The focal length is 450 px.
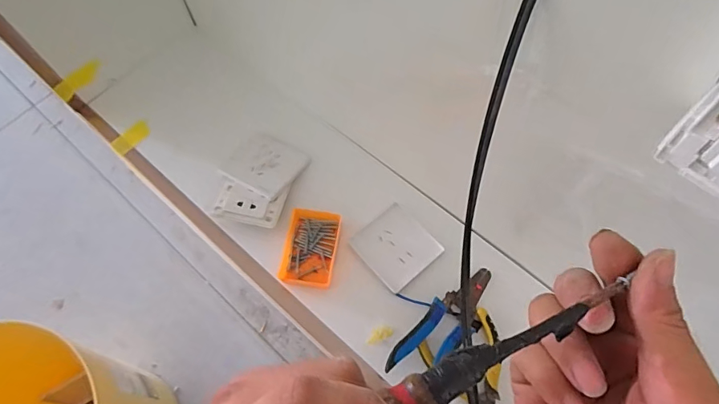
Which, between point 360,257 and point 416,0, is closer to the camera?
point 360,257

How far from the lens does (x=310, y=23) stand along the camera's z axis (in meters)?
0.746

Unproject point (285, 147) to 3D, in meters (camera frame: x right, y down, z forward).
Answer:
(-0.101, -0.074, 0.617)

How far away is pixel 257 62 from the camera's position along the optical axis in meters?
0.731

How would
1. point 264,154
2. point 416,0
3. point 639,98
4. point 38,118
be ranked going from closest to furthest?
1. point 639,98
2. point 264,154
3. point 416,0
4. point 38,118

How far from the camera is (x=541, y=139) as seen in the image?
0.361 metres

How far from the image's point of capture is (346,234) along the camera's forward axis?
56.8cm

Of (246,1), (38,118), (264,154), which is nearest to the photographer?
(264,154)

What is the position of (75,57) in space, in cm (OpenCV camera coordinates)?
(-39.1, -19.9, 62.1)

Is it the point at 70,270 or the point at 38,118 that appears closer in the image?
the point at 70,270

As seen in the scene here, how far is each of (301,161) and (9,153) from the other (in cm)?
65.1

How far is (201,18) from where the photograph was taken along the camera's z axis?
69.9 cm

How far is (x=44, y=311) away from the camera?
72.2cm

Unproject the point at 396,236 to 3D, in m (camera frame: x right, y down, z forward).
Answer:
(0.046, 0.044, 0.567)

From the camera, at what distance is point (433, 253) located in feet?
1.829

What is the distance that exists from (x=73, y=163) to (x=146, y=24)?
0.366 metres

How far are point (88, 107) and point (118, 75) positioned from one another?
2.49 inches

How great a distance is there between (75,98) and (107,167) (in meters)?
0.250

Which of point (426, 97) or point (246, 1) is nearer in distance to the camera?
point (246, 1)

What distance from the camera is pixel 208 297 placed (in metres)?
0.746

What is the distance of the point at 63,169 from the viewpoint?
0.864 m

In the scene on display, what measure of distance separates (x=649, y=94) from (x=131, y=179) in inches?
32.90

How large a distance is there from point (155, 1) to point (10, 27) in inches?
7.31
